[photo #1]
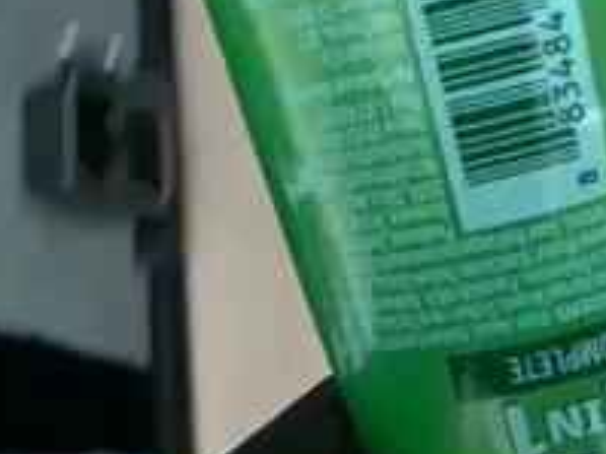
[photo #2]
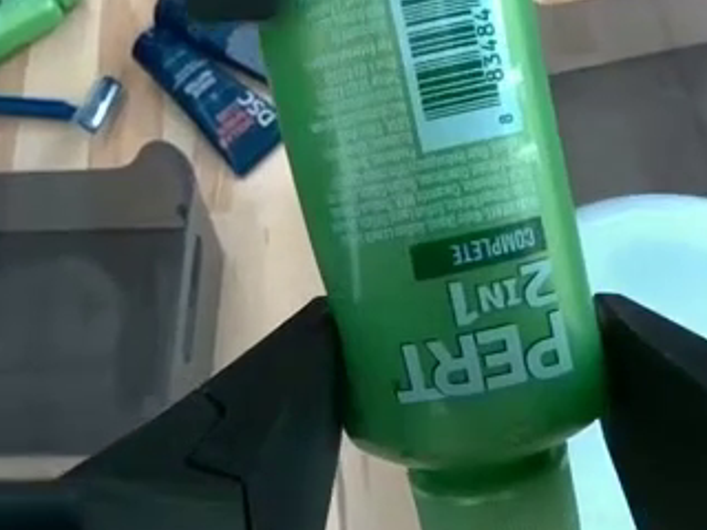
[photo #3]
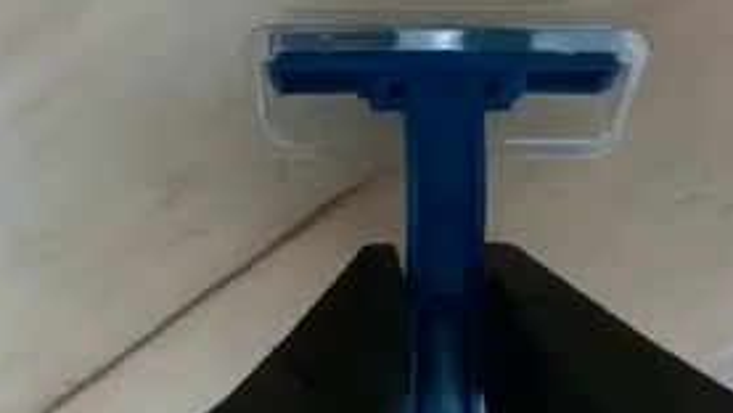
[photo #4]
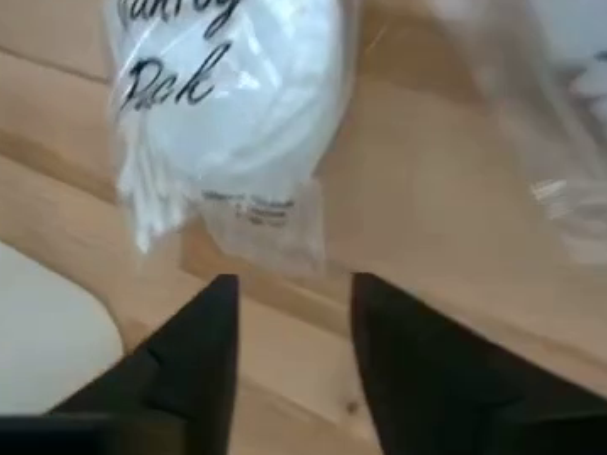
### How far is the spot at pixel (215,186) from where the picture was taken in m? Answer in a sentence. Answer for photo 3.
From where the picture was taken, the spot at pixel (215,186) is about 0.114 m away.

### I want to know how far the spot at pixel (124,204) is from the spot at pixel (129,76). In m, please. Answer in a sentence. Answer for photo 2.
The Euclidean distance from the spot at pixel (124,204) to the spot at pixel (129,76) measures 0.106 m.

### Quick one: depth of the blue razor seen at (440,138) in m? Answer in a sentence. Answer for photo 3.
In camera coordinates, the blue razor seen at (440,138) has a depth of 0.097 m.

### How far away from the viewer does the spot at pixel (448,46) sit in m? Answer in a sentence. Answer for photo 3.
The z-distance from the camera to the spot at pixel (448,46) is 0.097 m.

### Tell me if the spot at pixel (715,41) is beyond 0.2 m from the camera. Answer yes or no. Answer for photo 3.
No

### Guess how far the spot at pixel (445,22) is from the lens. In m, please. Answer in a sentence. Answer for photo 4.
The spot at pixel (445,22) appears at a camera distance of 0.140 m.

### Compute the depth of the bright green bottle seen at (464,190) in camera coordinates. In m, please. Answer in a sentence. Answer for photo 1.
Judging by eye, the bright green bottle seen at (464,190) is 0.080 m from the camera.

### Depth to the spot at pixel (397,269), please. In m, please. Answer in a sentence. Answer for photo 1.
Judging by eye, the spot at pixel (397,269) is 0.084 m from the camera.

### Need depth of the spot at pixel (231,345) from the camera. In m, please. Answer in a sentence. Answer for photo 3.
The spot at pixel (231,345) lies at roughly 0.120 m from the camera.

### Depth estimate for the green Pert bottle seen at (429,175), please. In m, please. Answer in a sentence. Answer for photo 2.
The distance from the camera to the green Pert bottle seen at (429,175) comes out to 0.084 m.

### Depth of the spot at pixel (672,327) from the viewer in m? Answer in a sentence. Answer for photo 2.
From the lens, the spot at pixel (672,327) is about 0.091 m away.

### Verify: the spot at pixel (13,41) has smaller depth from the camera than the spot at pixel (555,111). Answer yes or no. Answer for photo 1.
No

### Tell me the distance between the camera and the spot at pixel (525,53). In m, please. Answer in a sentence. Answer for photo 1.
Judging by eye, the spot at pixel (525,53) is 0.077 m from the camera.

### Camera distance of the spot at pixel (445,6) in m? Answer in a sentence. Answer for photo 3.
From where the picture was taken, the spot at pixel (445,6) is about 0.107 m away.

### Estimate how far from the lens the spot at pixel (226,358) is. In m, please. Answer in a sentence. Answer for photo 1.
The depth of the spot at pixel (226,358) is 0.362 m.

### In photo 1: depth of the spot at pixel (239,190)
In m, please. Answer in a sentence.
Judging by eye, the spot at pixel (239,190) is 0.370 m from the camera.

